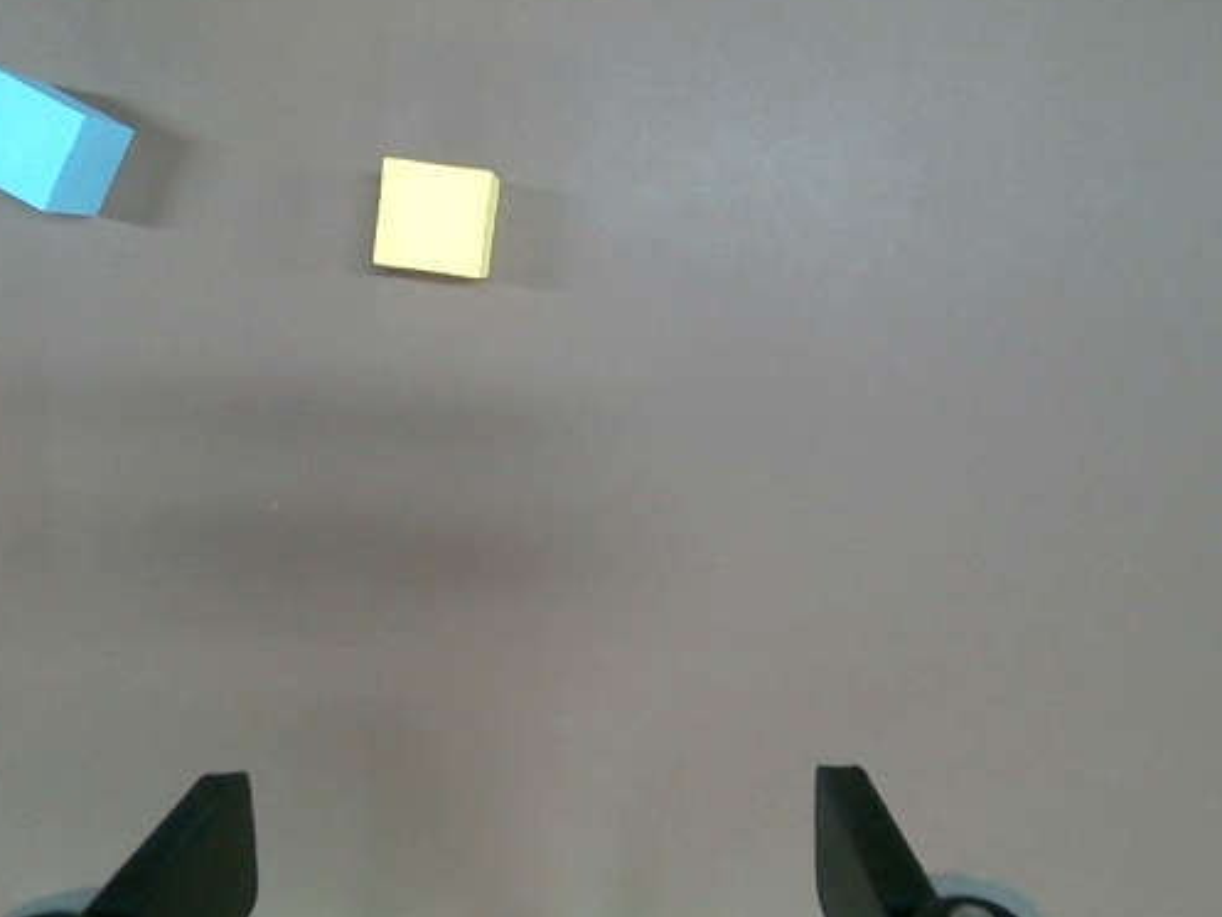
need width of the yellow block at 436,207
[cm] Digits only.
6.5
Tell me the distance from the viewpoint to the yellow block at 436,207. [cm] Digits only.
53.8
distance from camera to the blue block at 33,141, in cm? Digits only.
52.7
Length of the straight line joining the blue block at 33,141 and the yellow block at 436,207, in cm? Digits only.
22.8
